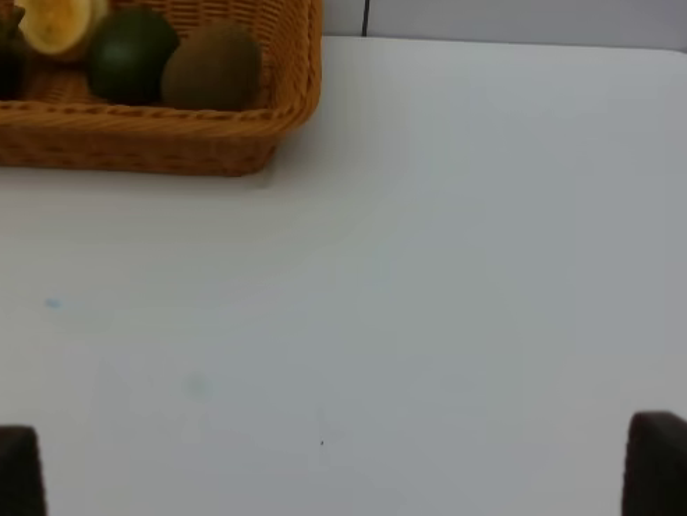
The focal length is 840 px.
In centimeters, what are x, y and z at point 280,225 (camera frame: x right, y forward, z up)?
(-3.9, 52.0, 2.0)

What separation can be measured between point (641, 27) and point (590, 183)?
0.170 metres

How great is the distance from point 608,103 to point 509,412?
0.925 feet

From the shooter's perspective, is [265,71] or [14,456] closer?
[14,456]

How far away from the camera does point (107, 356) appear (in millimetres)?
448

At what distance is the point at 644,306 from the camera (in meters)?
0.494

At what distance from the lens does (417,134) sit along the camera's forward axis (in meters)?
0.587

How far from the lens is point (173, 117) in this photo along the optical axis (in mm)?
485

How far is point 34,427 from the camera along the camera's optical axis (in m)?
0.417

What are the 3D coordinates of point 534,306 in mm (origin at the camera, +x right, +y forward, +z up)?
(109, 489, -28)

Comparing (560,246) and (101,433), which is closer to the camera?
(101,433)

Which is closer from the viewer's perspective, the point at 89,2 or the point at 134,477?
the point at 134,477

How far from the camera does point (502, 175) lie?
563mm

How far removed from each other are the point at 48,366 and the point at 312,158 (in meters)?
0.221

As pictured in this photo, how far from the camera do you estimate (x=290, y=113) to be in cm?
49.3

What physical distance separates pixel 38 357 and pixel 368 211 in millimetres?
216

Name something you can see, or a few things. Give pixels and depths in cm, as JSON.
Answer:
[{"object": "light basket", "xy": [142, 138], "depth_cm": 49.9}]

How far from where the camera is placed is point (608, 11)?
2.112 feet
